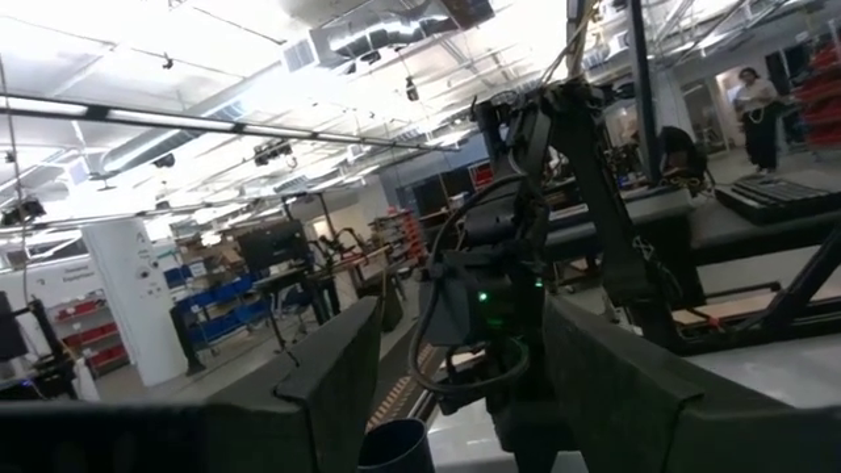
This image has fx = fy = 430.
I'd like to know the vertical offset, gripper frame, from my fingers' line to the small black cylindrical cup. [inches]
Around 12.5 in down, I think.
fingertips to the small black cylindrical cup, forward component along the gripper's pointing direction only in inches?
The small black cylindrical cup is 10.0 in ahead.
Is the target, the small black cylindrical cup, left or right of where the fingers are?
Going by the photo, left.
